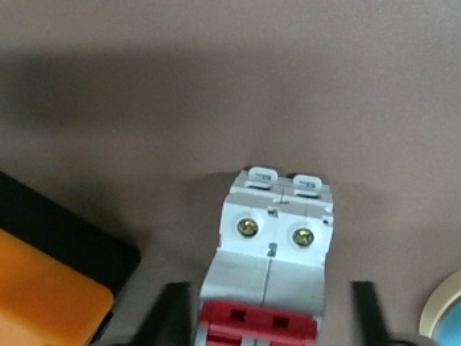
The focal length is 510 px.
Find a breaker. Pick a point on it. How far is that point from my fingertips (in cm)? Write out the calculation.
Where the fingertips would meet: at (269, 307), depth ~ 16.4 cm
Breaker: at (263, 287), depth ~ 14.9 cm
Forward = object depth - fingertip depth = 14.9 - 16.4 = -1.5 cm
Right of the fingertips ~ -0.1 cm
Down from the fingertips ~ -1.1 cm
Total distance = sqrt(forward**2 + right**2 + down**2) = sqrt((-1.5)**2 + (-0.1)**2 + (-1.1)**2) = 1.9 cm
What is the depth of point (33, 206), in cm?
19.8
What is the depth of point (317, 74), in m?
0.193
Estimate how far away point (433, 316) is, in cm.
20.2
